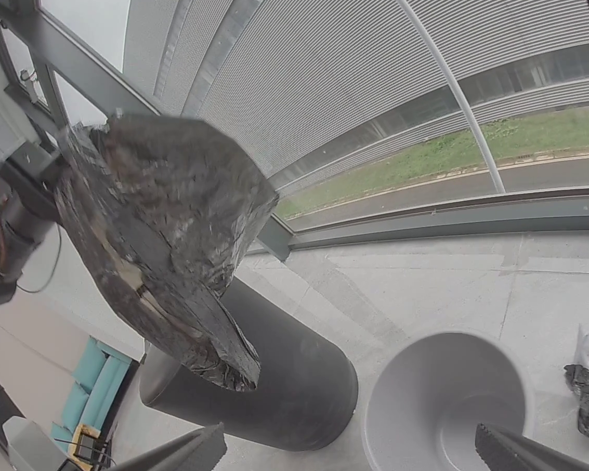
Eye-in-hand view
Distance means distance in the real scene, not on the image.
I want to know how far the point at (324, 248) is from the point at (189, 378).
It's about 89.5 centimetres.
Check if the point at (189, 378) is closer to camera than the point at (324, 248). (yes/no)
Yes.
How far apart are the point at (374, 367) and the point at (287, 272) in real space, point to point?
Around 80.9 centimetres, point to point.
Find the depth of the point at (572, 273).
Looks like 35.6 centimetres.
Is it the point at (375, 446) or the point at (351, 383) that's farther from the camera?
The more distant is the point at (351, 383).
